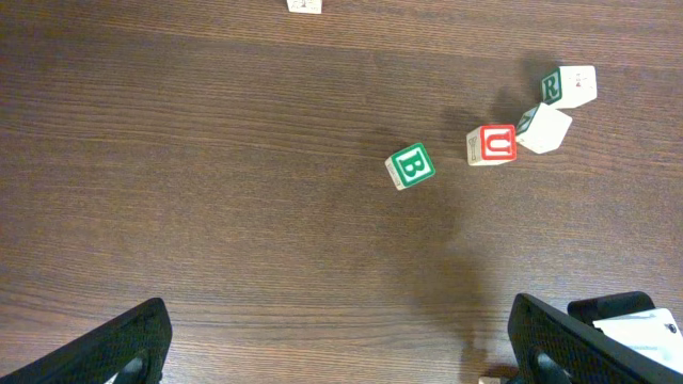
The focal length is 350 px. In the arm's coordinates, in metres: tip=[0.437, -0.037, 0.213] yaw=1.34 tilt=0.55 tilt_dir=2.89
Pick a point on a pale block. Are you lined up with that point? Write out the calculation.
Pale block: at (570, 83)
Spot straight below the gripper: (338, 253)
Error right in the picture ≈ 0.201 m
Error up in the picture ≈ 0.149 m
Picture right, in the arm's axes = (cos(yaw), sin(yaw)) = (cos(1.34), sin(1.34)) = (0.229, 0.973)
Picture up, in the arm's axes = (-sin(yaw), cos(yaw)) = (-0.973, 0.229)
Move = error right × picture right + error up × picture up = 0.201 × (0.229, 0.973) + 0.149 × (-0.973, 0.229) = (-0.099, 0.230) m
Goal = tip + move = (0.437, -0.037) + (-0.099, 0.230) = (0.338, 0.193) m
Distance to move = √((-0.099)² + 0.230²) = 0.250 m
Lined up (within 0.02 m)? 0.250 ≥ 0.02, so no
